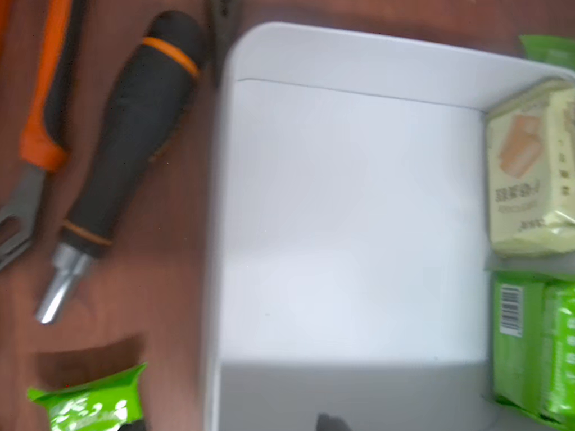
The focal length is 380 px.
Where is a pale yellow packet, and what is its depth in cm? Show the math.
Position in the image: (533, 142)
Edge pixels: (526, 91), (546, 255)
Span in pixels = sqrt((546 - 526)^2 + (255 - 91)^2) = 165 px
Actual span ≈ 8.5 cm
Distance from the camera = focal length * actual span / span in pixels = 380 * 8.5 / 165 = 19.6 cm
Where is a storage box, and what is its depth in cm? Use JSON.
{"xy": [353, 261], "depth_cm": 21.9}
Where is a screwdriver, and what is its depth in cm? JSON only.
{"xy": [158, 76], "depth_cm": 18.0}
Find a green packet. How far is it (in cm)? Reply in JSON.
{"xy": [540, 303], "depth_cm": 19.6}
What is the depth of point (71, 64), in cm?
18.9
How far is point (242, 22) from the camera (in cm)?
22.2
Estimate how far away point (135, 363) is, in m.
0.20
